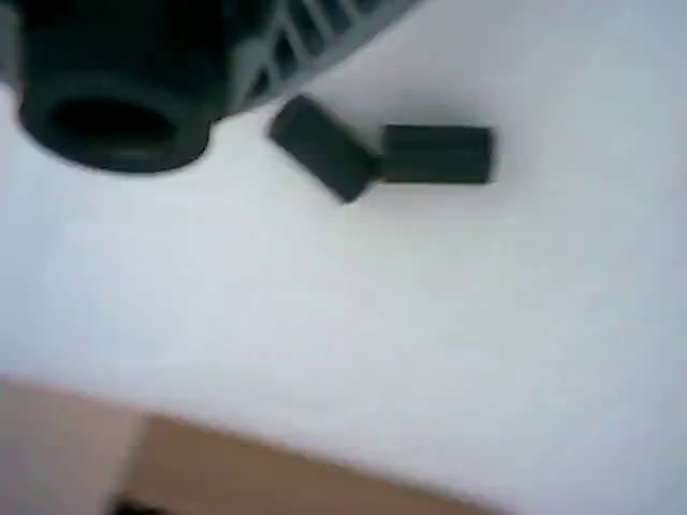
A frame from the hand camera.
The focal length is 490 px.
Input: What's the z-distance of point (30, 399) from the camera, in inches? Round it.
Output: 11
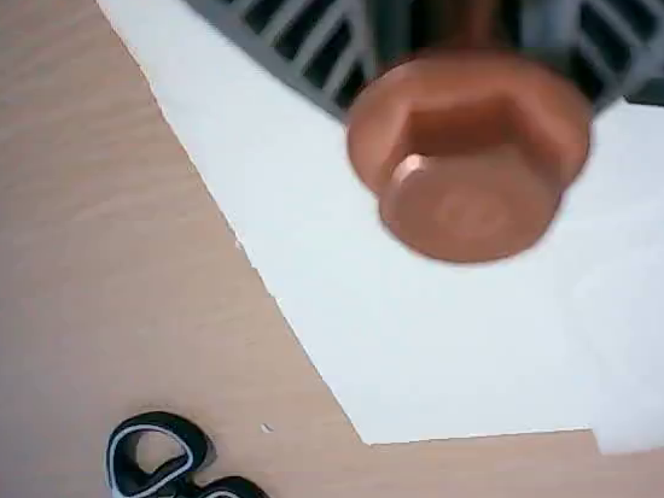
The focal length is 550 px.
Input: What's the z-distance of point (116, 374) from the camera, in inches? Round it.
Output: 9
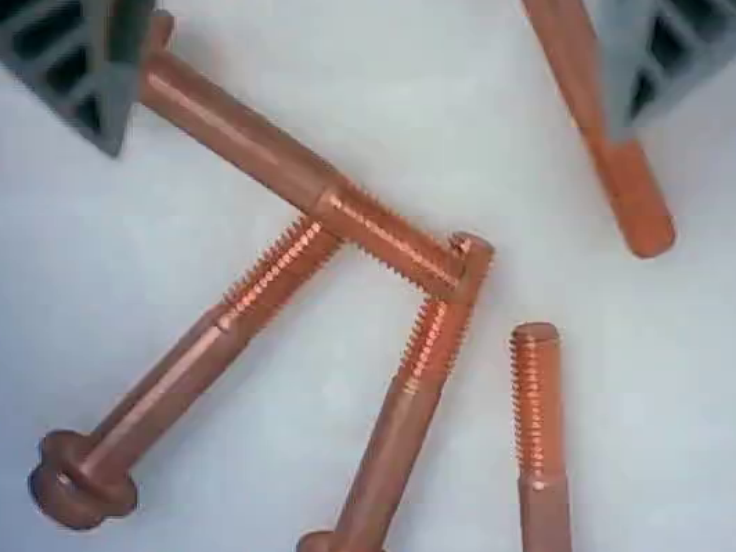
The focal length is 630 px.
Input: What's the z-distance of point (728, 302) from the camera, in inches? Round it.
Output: 8
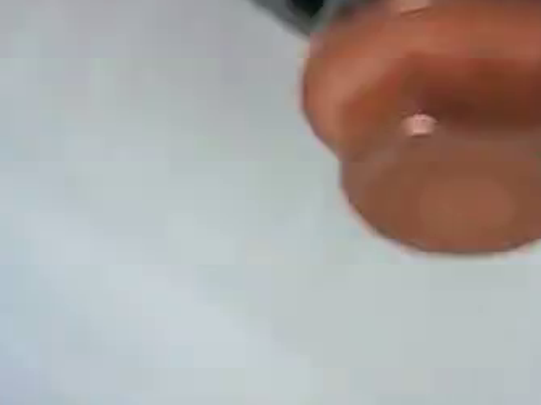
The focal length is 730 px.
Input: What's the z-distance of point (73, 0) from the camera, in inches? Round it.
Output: 11
